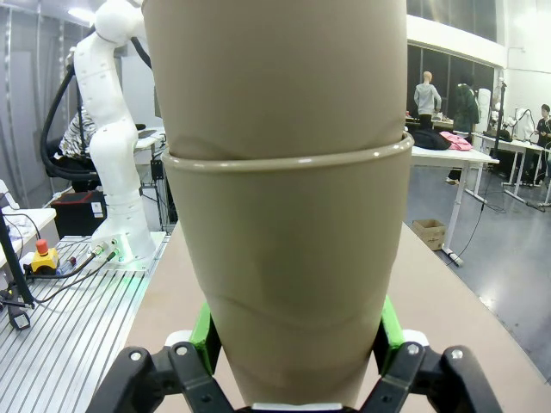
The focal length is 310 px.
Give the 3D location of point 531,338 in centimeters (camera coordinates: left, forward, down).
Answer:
(-160.7, 136.6, 75.1)

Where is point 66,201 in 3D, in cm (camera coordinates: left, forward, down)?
(157.9, 198.6, -12.9)

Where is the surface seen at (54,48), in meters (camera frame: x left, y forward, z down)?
(3.082, 3.086, -2.379)

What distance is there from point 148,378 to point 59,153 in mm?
3333

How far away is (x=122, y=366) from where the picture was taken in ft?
0.253

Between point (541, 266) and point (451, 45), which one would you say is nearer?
point (541, 266)

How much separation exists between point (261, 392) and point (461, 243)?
3.007m

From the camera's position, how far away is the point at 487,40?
15.461ft

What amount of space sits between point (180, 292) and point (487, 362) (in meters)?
0.519

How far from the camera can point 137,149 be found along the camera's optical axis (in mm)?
2268

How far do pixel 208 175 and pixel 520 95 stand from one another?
6953 millimetres

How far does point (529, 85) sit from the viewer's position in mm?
4091

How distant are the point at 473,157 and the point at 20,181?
15.089ft

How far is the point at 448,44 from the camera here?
4.934m

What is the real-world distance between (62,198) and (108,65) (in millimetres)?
1926

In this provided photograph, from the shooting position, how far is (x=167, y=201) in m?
2.472

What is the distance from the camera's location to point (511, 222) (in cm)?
294.2

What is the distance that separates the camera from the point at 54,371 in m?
0.461

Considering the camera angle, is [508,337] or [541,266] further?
[541,266]

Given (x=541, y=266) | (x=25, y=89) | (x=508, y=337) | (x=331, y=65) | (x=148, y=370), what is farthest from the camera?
(x=25, y=89)

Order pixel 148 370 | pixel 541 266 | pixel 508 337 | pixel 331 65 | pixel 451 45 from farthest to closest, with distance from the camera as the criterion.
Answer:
pixel 451 45 > pixel 541 266 > pixel 508 337 > pixel 148 370 > pixel 331 65

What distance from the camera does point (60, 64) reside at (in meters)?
3.349
